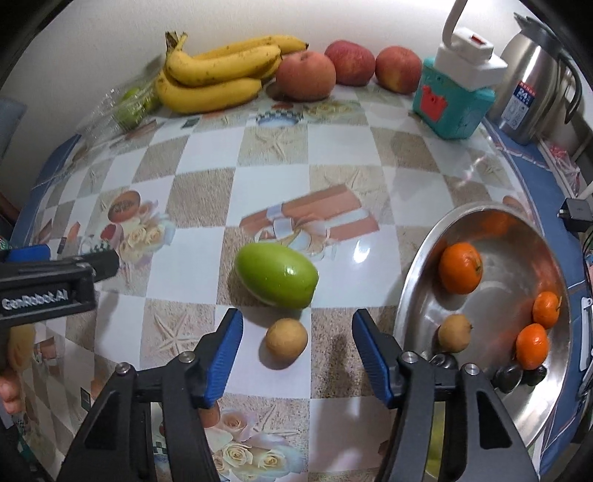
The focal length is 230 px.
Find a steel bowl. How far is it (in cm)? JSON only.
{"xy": [419, 267], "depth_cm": 12.0}
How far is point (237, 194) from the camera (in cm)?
18.3
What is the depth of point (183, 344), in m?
0.14
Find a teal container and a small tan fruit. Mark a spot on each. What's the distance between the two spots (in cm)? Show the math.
Teal container: pixel (454, 100), depth ≈ 15.4 cm
Small tan fruit: pixel (286, 338), depth ≈ 12.1 cm
Difference across the image ≈ 27.3 cm
Depth difference = 15.4 − 12.1 = 3.3 cm
Straight-line distance = √(difference across the image² + depth difference²) = √(27.3² + 3.3²) = 27.5 cm
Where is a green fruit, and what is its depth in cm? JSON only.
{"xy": [277, 276], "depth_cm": 12.4}
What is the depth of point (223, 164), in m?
0.20
